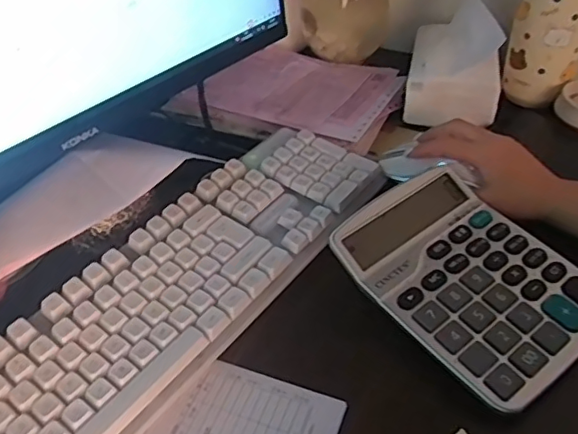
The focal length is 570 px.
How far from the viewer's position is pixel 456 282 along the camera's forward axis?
1.418ft

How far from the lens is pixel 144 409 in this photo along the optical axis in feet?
1.255

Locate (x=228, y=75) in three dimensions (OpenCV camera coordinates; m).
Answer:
(-0.076, -0.177, 0.698)

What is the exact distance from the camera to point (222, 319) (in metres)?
0.422

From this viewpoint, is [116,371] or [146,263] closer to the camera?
[116,371]

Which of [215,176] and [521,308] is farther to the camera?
[215,176]

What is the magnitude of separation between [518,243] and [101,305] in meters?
0.330

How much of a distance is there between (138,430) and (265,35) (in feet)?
1.361

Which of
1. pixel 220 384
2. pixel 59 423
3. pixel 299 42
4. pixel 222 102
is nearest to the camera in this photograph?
pixel 59 423

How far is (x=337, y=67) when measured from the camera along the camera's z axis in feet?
2.359

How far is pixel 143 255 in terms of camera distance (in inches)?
17.97

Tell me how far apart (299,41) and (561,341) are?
0.497 m

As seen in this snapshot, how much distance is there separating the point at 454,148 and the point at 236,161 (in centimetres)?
20.2

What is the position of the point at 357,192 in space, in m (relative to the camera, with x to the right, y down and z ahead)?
(0.063, -0.023, 0.526)

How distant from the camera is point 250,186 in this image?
0.523 metres

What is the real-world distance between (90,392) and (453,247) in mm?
289

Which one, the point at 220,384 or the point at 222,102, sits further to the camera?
the point at 222,102

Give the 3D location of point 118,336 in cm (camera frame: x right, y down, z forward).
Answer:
(-12.3, 8.6, 40.8)

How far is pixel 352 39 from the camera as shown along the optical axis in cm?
79.0

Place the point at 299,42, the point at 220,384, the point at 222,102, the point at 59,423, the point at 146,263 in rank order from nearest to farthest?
the point at 59,423 → the point at 220,384 → the point at 146,263 → the point at 222,102 → the point at 299,42

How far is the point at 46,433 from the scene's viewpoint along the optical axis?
358 mm

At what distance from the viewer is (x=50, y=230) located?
0.448 metres

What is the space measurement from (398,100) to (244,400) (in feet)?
1.312
